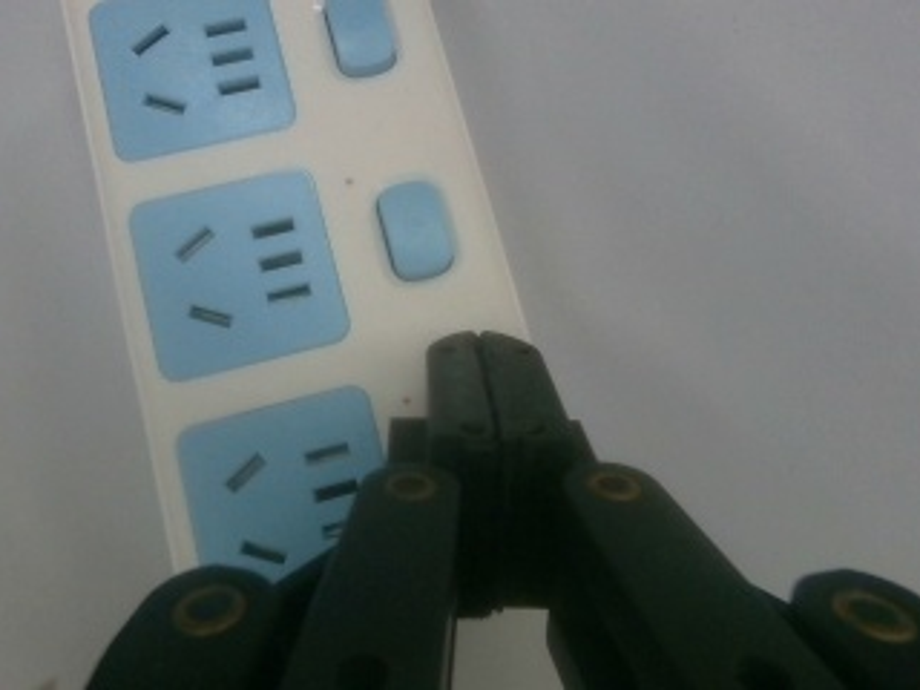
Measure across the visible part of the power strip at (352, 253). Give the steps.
Actual size ≈ 7.0 cm
Edges: (119, 300), (494, 225)
Apparent size = √((494 − 119)² + (300 − 225)²) = 382 px
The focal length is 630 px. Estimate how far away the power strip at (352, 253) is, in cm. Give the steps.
Distance from the camera = focal length × actual size / apparent size = 630 × 7.0 / 382 = 11.5 cm
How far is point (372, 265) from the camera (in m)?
0.12
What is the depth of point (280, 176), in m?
0.12
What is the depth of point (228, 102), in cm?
11.9
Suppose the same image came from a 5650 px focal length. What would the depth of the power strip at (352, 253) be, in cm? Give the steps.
Distance from the camera = focal length × actual size / apparent size = 5650 × 7.0 / 382 = 103.5 cm
